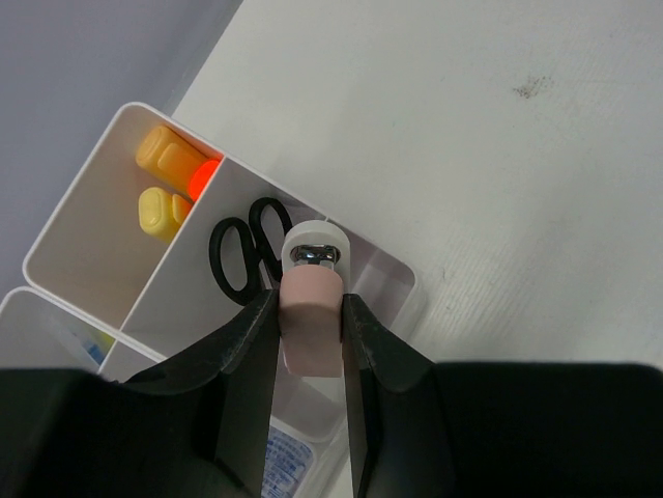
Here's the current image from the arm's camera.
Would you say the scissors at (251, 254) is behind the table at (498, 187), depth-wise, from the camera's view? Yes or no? no
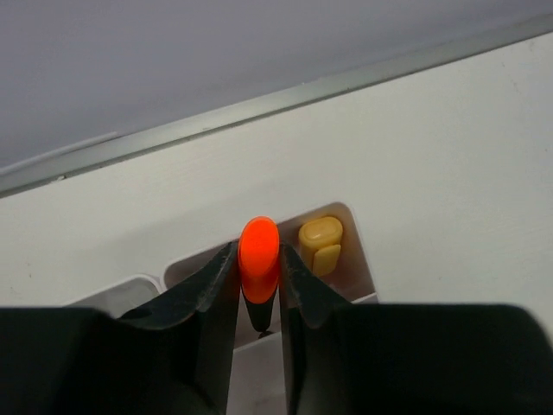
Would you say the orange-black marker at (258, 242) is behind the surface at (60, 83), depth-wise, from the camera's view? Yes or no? no
